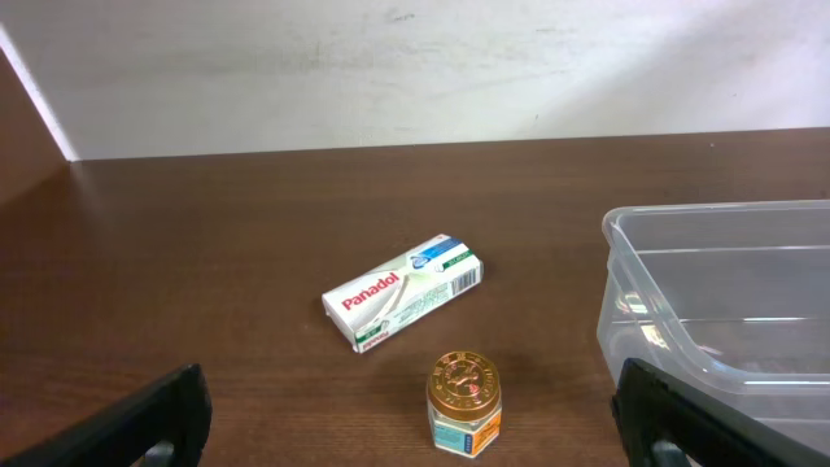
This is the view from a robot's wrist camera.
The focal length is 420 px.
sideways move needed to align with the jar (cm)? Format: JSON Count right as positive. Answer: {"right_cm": 2.5}
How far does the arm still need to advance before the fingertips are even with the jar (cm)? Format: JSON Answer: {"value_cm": 9.5}
